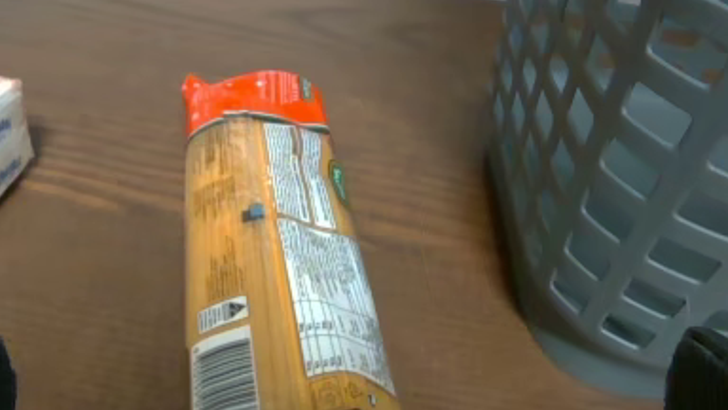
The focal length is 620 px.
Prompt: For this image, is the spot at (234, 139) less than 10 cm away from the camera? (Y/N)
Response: N

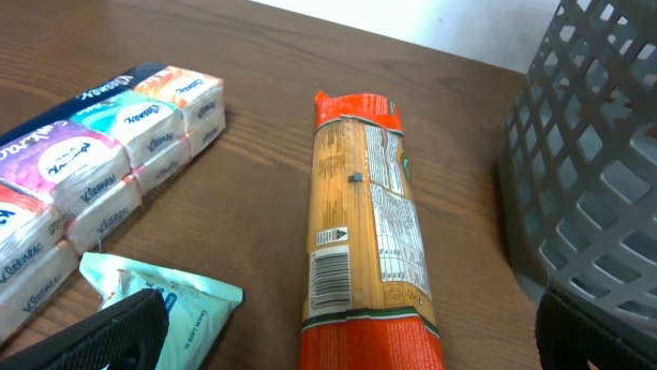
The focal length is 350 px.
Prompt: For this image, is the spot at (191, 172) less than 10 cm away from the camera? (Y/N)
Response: N

